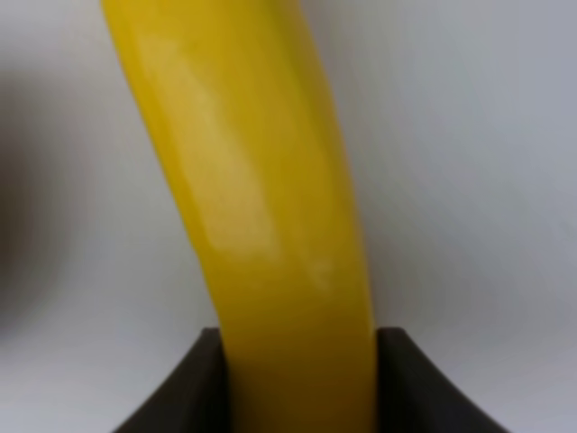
Weighing the banana at pixel (271,207) against the spot at (74,60) for camera distance, the nearer is the banana at pixel (271,207).
The real-world distance between the spot at (499,296) and the banana at pixel (271,207) is approximately 7.7 cm.
The depth of the spot at (448,242) exceeds that of the spot at (336,407) by 3.6 cm.
From the viewpoint of this photo, the spot at (200,399) is 8.7 cm away.
The spot at (207,316) sits 13.5 cm from the camera.
In this image, the depth of the spot at (21,97) is roughly 12.4 cm.
